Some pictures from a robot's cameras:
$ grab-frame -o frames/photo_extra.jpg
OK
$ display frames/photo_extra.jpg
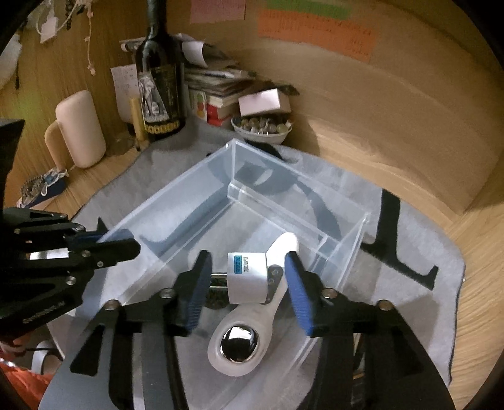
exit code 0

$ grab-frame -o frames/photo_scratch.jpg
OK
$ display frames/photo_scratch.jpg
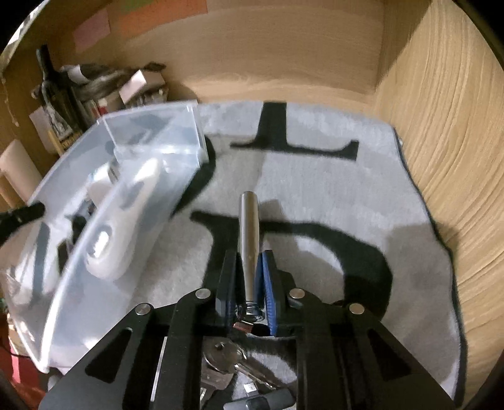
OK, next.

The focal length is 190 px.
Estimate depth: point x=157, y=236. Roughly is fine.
Approx. 167 mm.
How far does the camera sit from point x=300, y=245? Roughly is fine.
Approx. 152 mm.
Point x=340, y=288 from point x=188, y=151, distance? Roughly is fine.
Approx. 211 mm.
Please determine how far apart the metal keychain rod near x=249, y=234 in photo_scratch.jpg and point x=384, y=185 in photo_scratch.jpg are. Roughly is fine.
Approx. 170 mm.
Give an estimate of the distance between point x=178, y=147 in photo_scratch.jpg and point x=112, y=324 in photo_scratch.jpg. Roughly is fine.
Approx. 207 mm.
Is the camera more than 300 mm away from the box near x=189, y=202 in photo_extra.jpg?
Nope.
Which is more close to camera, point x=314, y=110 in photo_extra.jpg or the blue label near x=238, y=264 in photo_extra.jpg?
The blue label near x=238, y=264 in photo_extra.jpg.
